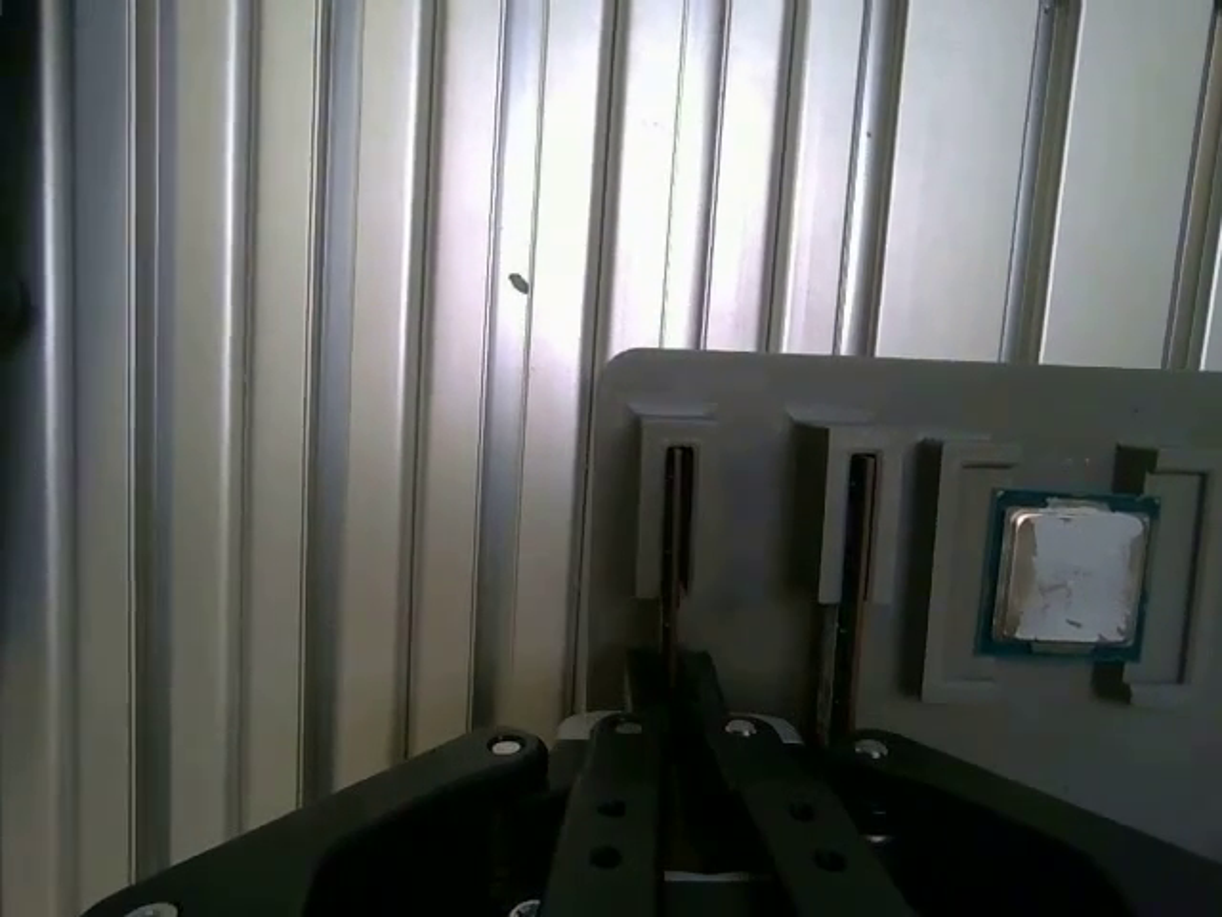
the square silver processor chip width across:
0.032 meters.
sensor-to-square silver processor chip distance:
0.158 meters.
